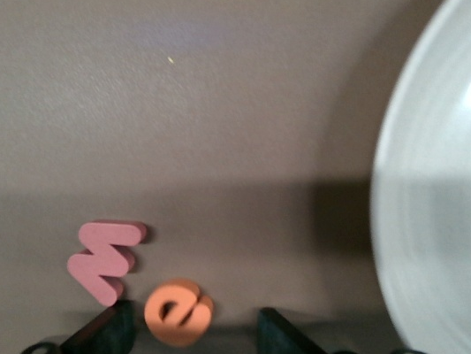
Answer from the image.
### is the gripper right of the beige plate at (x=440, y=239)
nope

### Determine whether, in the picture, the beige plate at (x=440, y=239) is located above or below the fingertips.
above

